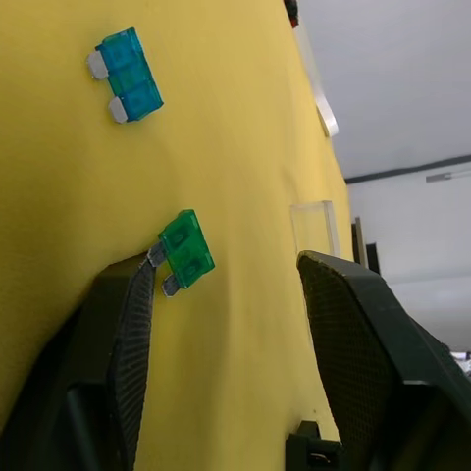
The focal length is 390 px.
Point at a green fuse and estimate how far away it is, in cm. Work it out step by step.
Pixel: (187, 250)
Edges: (166, 226), (194, 282)
Span in pixels = √((194 - 166)² + (282 - 226)²) = 63 px
Actual span ≈ 1.6 cm
Distance = focal length · actual span / span in pixels = 390 · 1.6 / 63 = 9.9 cm
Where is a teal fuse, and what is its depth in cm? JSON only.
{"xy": [127, 74], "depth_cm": 8.9}
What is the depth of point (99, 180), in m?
0.080
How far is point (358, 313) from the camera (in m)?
0.062
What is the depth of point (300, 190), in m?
0.277
